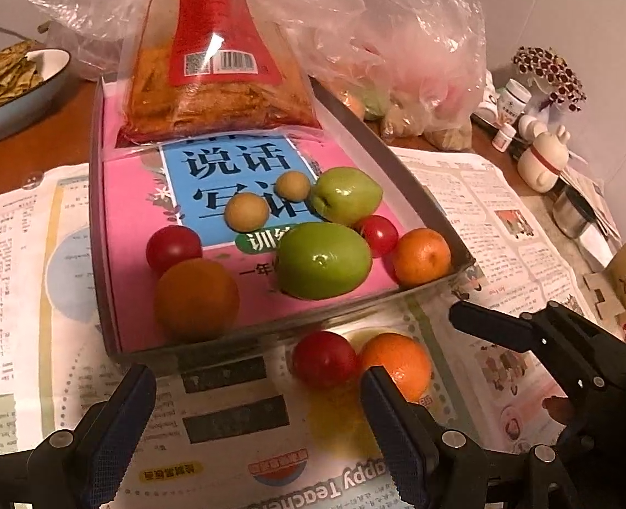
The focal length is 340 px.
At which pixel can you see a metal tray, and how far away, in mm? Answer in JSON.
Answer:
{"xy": [214, 344], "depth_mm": 134}

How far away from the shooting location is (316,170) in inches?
10.86

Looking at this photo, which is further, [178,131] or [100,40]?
[100,40]

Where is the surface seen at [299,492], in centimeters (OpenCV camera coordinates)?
(-0.2, 11.5, 13.5)

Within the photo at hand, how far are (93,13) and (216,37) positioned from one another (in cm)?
19.7

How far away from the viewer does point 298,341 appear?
0.588ft

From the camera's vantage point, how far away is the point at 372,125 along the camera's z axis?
1.265 feet

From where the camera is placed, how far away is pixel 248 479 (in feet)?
0.437

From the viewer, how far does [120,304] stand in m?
0.158

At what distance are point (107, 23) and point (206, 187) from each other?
267 mm

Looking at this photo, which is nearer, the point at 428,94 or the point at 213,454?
the point at 213,454

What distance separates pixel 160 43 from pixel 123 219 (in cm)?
17.3

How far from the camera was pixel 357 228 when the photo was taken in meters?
0.222

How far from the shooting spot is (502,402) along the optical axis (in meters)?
0.202

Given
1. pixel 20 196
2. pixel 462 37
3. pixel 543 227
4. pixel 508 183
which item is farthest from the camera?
pixel 508 183

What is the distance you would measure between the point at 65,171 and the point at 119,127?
2.32 inches

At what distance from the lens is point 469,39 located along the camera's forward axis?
0.275 m

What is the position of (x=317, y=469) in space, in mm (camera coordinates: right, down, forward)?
(6, 106, 145)

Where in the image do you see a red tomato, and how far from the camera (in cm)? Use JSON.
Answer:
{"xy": [323, 358], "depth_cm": 15.7}
